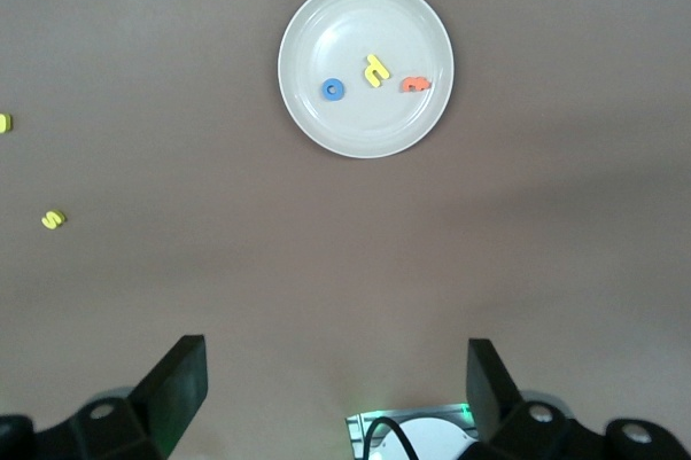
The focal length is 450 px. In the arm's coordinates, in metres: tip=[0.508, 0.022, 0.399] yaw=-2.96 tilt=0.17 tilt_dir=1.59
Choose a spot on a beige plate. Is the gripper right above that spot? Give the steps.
Beige plate: pixel (365, 133)
Where the gripper would land: (366, 146)
Error right in the image ≈ -0.002 m
Error up in the image ≈ 0.014 m
Image right, in the arm's axes = (cos(yaw), sin(yaw)) = (cos(-2.96), sin(-2.96)) = (-0.984, -0.181)
Image up, in the arm's axes = (-sin(yaw), cos(yaw)) = (0.181, -0.984)
Move = error right × image right + error up × image up = -0.002 × (-0.984, -0.181) + 0.014 × (0.181, -0.984) = (0.005, -0.013) m
New position = tip + move = (0.508, 0.022) + (0.005, -0.013) = (0.513, 0.009) m
Length of the move = √(0.005² + (-0.013)²) = 0.014 m
Lined up (within 0.02 m)? 0.014 < 0.02, so yes
